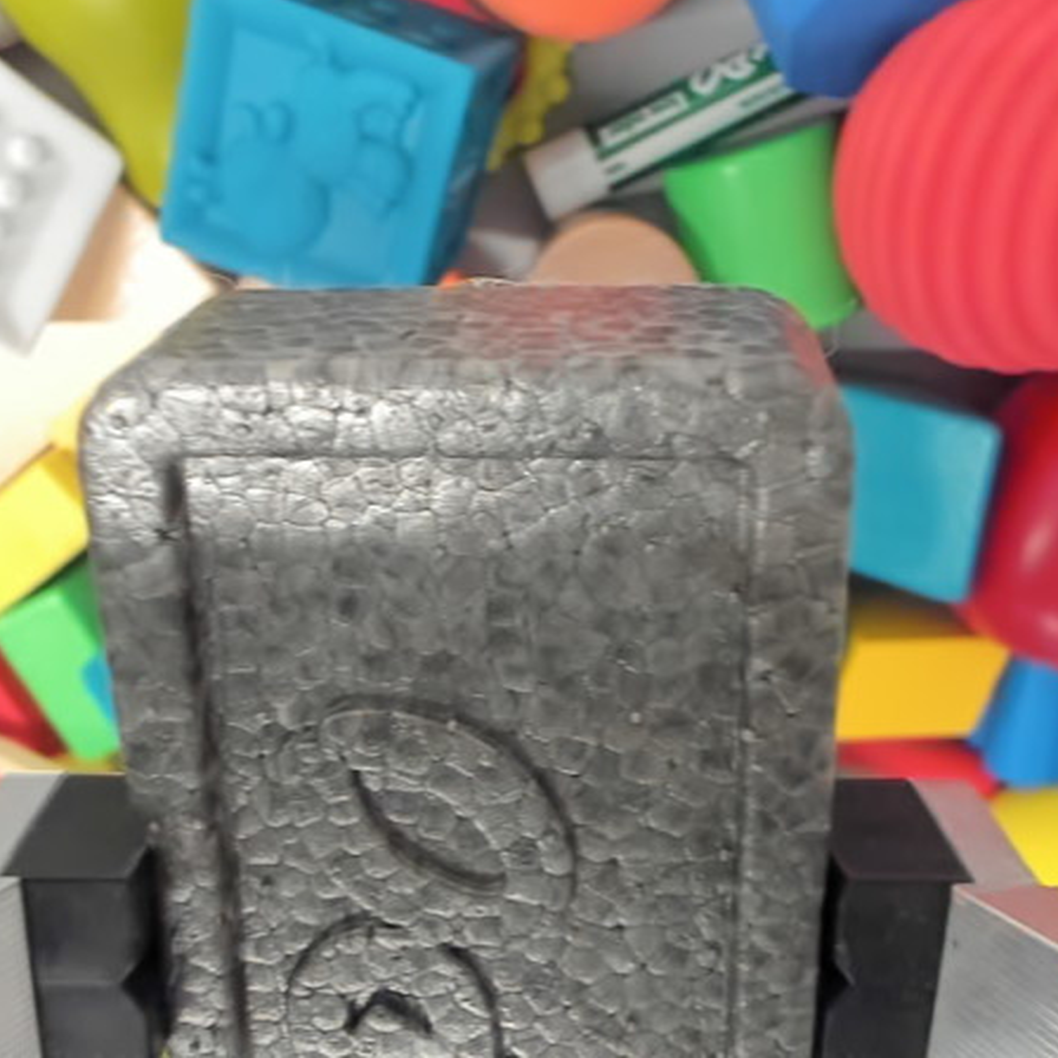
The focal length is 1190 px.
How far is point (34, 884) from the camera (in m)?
0.090
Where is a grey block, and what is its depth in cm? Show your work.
Pixel: (471, 567)
Edge pixels: (114, 671), (832, 671)
Size in pixels = 832 - 114 = 718 px
True size ≈ 5.2 cm
Distance from the camera = focal length × true size / size in pixels = 1190 × 5.2 / 718 = 8.6 cm
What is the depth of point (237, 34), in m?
0.230
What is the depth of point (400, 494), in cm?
8.2
